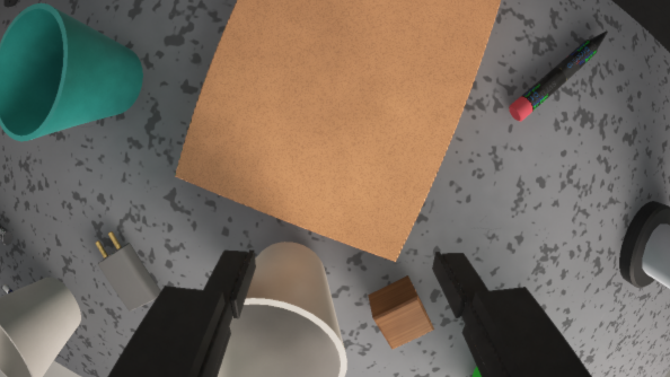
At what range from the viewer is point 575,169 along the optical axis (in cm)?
21.4

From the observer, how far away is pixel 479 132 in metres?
0.207

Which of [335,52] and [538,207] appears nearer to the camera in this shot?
[335,52]

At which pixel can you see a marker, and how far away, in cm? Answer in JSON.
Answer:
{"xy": [555, 78], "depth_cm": 18.6}

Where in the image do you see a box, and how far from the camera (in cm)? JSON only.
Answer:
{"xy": [337, 104], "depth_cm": 17.8}

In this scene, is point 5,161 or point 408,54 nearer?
point 408,54

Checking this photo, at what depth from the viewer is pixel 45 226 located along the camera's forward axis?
0.712 ft

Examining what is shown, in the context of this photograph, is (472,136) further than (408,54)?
Yes

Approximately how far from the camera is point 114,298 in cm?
23.2

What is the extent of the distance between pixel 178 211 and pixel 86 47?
13.0 cm

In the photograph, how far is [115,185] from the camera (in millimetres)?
210

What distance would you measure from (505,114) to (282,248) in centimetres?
17.9

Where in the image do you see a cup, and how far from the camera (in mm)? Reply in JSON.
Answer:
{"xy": [282, 334], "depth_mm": 198}

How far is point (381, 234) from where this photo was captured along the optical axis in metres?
0.195

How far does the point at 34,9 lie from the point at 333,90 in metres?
0.177

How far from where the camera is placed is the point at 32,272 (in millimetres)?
228

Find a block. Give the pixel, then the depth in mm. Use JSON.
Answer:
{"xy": [399, 313], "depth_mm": 199}

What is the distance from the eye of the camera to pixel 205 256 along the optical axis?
0.732ft

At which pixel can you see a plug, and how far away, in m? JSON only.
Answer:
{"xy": [128, 274], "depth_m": 0.209}

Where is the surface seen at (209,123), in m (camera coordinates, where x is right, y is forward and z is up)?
(-0.074, 0.179, 0.038)

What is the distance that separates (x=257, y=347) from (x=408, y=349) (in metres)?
0.131

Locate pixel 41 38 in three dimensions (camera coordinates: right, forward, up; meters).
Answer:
(-0.177, 0.125, 0.091)
